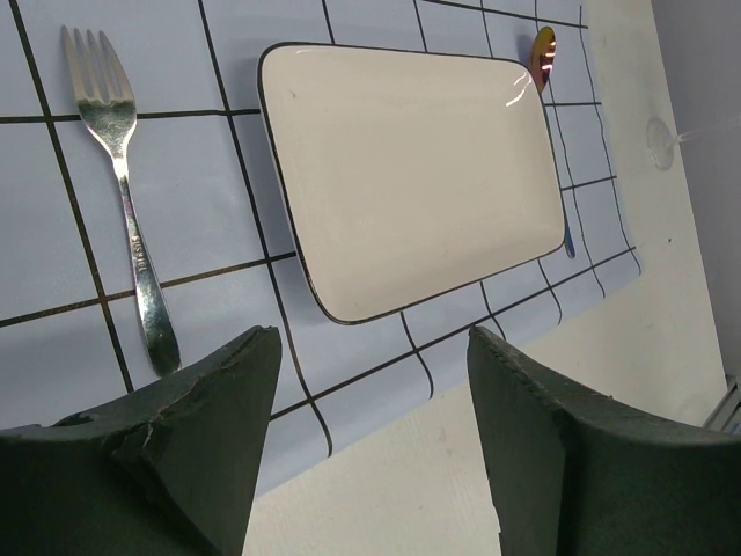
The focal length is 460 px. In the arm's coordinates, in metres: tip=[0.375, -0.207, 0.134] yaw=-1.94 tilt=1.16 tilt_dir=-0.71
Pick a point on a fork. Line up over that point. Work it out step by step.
Fork: at (141, 263)
Going straight down, the gripper lands at: (244, 345)
Offset right in the picture ≈ -0.053 m
Offset up in the picture ≈ 0.036 m
Picture right, in the arm's axes = (cos(yaw), sin(yaw)) = (cos(-1.94), sin(-1.94)) = (-0.361, -0.933)
Picture up, in the arm's axes = (-sin(yaw), cos(yaw)) = (0.933, -0.361)
Move = offset right × picture right + offset up × picture up = -0.053 × (-0.361, -0.933) + 0.036 × (0.933, -0.361) = (0.053, 0.036) m
Target = tip + move = (0.375, -0.207) + (0.053, 0.036) = (0.428, -0.171) m
Distance to move = √(0.053² + 0.036²) = 0.064 m
Lined up already (within 0.02 m)? 0.064 ≥ 0.02, so no
